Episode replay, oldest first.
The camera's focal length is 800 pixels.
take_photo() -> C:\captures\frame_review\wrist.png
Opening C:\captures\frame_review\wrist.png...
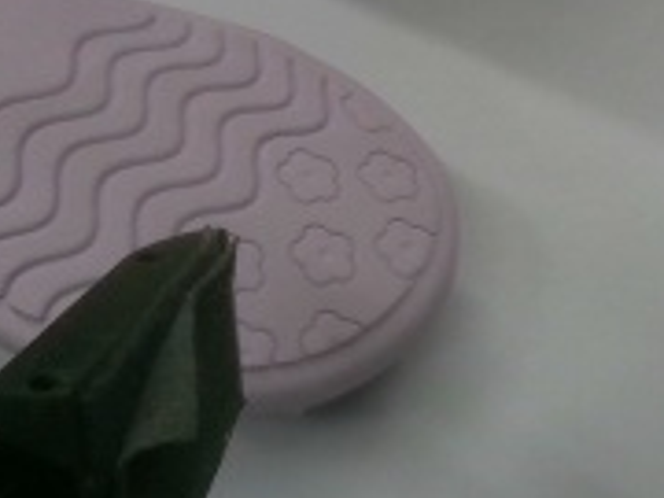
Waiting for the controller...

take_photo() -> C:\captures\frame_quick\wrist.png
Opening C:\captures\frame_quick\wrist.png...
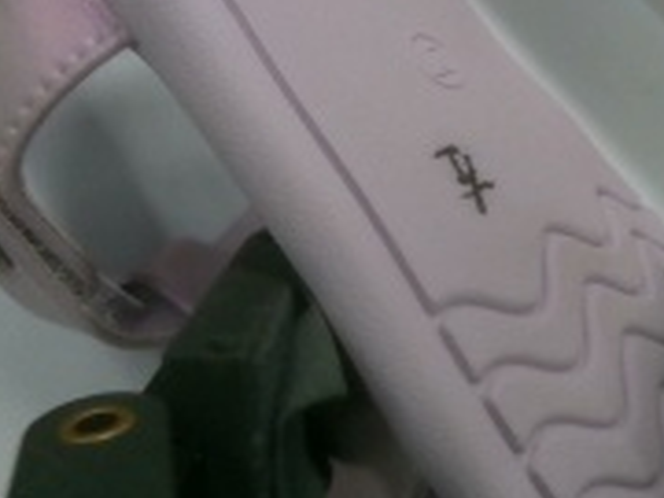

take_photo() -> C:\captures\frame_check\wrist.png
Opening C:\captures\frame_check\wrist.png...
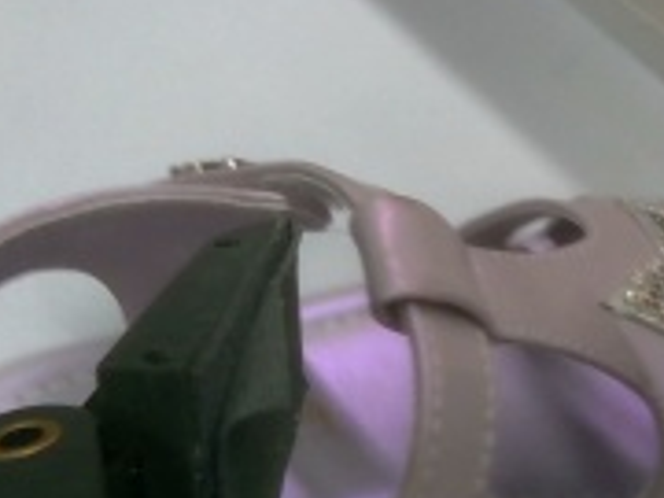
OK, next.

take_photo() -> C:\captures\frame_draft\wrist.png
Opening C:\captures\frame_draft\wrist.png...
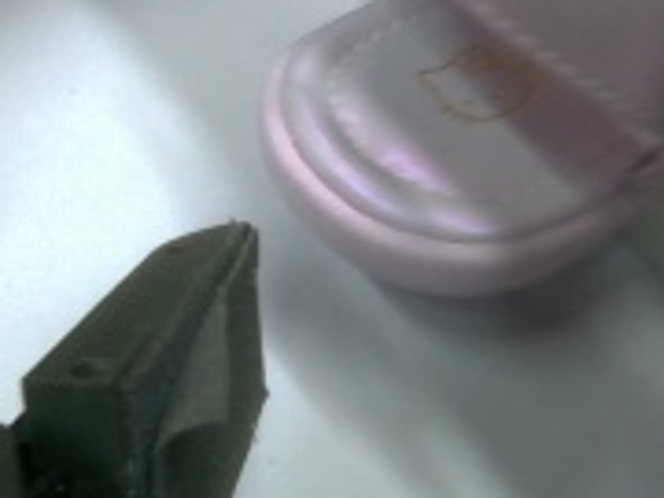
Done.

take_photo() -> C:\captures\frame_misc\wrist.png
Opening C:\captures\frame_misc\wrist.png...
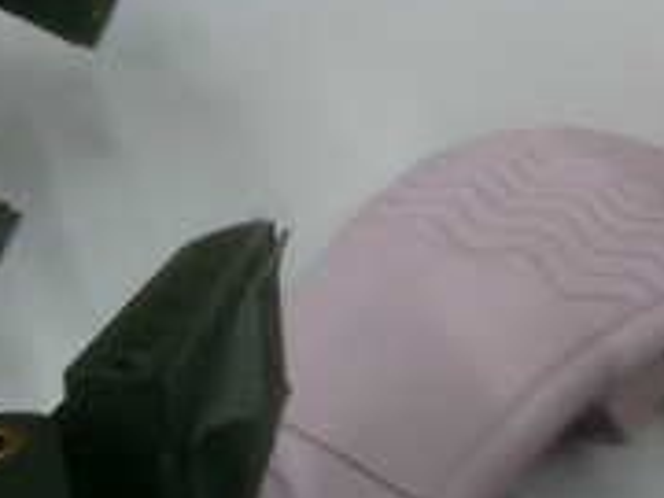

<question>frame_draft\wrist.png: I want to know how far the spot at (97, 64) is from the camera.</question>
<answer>0.153 metres</answer>
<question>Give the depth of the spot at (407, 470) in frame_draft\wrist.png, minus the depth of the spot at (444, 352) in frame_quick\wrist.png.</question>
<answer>0.041 metres</answer>
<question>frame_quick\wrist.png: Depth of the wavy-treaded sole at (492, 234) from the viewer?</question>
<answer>0.086 metres</answer>
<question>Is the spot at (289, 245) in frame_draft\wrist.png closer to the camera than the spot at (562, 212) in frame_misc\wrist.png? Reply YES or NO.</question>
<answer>YES</answer>
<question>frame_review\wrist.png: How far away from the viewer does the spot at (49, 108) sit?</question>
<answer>0.154 metres</answer>
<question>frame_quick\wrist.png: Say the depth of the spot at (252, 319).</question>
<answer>0.076 metres</answer>
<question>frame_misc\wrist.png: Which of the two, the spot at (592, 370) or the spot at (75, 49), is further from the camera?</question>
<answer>the spot at (75, 49)</answer>
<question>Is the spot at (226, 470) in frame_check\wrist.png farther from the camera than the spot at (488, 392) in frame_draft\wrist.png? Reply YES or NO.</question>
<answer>NO</answer>
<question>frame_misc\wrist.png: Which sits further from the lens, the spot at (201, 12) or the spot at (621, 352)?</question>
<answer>the spot at (201, 12)</answer>
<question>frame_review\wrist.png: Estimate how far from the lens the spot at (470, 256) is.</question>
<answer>0.175 metres</answer>
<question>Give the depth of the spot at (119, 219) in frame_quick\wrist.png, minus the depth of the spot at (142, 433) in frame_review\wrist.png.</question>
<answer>0.077 metres</answer>
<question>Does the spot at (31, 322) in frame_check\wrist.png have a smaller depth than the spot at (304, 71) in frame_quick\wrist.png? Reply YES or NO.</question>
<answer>NO</answer>
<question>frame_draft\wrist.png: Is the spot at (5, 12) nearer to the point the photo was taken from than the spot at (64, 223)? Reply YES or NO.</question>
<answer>NO</answer>
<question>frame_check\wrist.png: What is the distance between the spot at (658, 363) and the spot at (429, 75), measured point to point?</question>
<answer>0.111 metres</answer>
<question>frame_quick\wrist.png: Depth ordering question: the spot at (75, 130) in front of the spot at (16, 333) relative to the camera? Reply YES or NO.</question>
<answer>NO</answer>
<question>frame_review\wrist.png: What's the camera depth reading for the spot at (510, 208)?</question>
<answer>0.181 metres</answer>
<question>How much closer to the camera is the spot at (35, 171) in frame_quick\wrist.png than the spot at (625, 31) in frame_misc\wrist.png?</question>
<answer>0.101 metres</answer>
